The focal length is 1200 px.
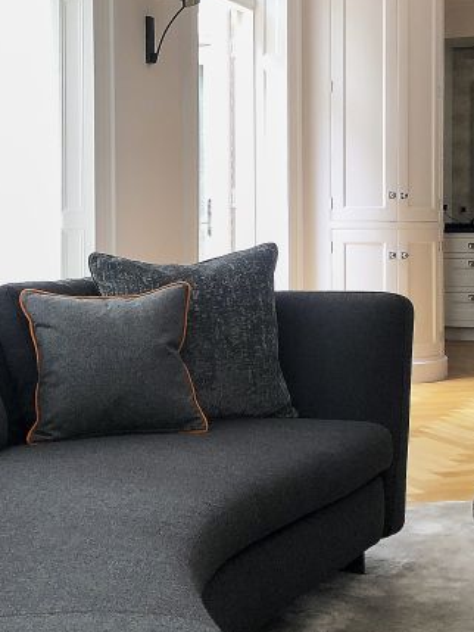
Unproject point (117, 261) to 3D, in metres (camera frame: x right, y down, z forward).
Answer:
(-0.31, -0.14, 3.13)

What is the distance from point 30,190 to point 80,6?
731 mm

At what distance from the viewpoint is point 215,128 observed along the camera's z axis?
19.3 feet

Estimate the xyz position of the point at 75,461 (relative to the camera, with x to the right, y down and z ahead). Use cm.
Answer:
(-33, 30, 252)

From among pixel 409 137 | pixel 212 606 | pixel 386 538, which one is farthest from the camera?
pixel 409 137

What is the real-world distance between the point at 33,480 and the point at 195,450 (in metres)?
0.42

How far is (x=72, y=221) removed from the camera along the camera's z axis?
444cm

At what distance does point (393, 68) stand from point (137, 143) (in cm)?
246

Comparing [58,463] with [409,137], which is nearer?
[58,463]

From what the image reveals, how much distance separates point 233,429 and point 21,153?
5.51 feet

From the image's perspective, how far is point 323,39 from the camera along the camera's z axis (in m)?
6.69

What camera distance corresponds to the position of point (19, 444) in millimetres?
2818

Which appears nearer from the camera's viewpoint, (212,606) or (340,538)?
(212,606)

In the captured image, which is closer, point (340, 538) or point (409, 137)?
point (340, 538)

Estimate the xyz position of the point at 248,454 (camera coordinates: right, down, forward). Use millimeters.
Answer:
(24, 297, 2620)

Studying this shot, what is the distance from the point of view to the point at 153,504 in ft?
7.21

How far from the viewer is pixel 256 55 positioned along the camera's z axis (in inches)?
251

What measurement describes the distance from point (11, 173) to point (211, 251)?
1822 mm

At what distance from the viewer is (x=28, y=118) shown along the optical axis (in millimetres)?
4195

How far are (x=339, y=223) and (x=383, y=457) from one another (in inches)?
153

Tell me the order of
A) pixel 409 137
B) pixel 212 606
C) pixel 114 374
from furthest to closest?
pixel 409 137, pixel 114 374, pixel 212 606

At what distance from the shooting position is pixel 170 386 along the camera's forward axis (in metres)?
2.85

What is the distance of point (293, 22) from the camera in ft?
21.3
